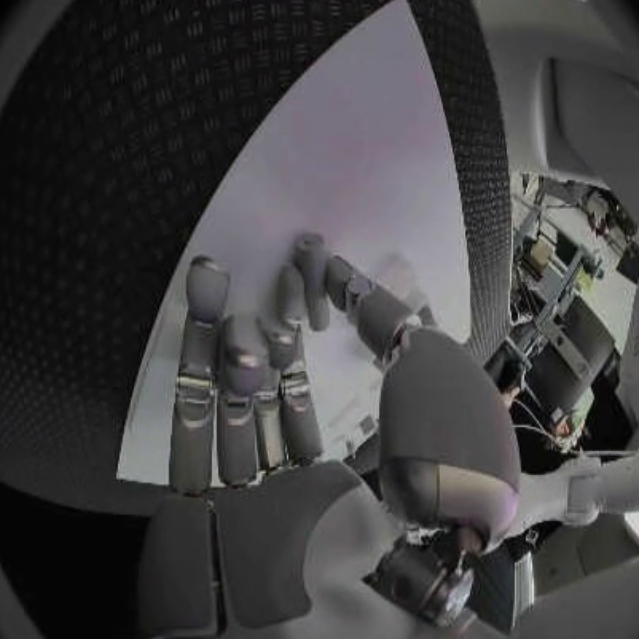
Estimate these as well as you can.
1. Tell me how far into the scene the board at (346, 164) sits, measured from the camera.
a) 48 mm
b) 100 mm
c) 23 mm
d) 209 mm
b)
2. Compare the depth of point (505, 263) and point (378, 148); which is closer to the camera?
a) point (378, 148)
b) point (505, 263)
a)
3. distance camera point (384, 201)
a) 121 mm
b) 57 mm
a)
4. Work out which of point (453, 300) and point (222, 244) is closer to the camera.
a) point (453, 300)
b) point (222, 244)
b)
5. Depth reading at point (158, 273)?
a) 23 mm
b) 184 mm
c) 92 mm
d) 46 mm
c)
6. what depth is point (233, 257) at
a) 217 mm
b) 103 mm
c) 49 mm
b)
